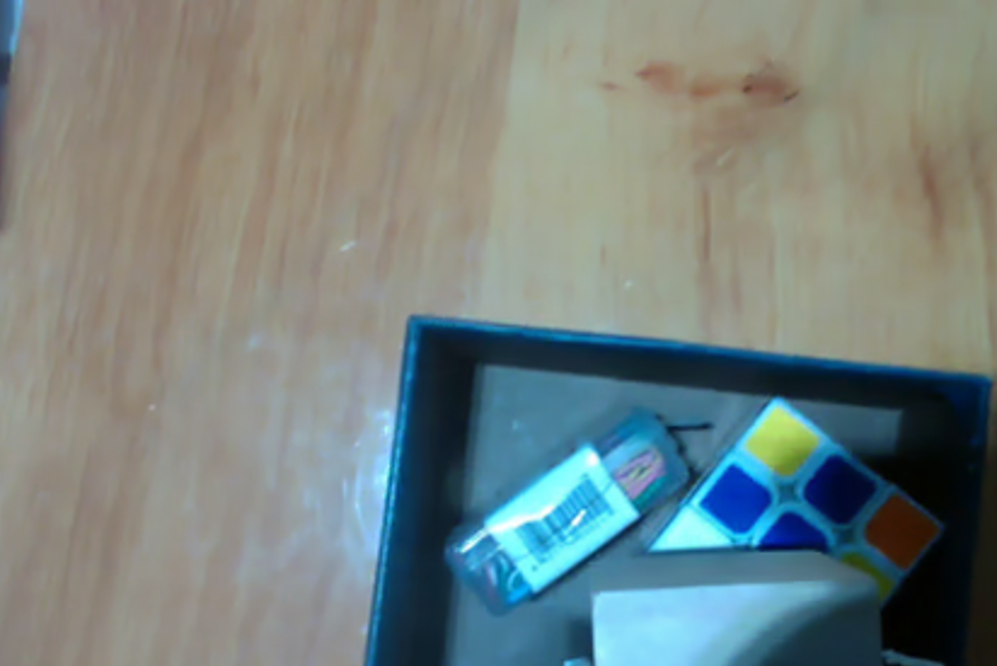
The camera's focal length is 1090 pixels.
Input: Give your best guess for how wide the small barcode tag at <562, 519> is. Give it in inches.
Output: 1.4 inches.
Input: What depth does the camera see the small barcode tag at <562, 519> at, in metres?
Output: 0.291 metres.
